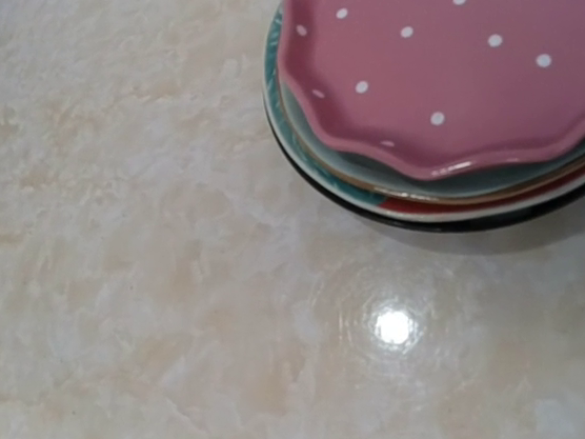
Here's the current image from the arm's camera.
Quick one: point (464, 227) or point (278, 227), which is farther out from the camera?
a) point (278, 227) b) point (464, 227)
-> a
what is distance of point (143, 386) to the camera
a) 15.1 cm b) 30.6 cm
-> b
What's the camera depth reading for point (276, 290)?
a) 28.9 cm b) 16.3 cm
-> a
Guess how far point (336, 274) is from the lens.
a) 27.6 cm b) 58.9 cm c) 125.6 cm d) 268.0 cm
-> a
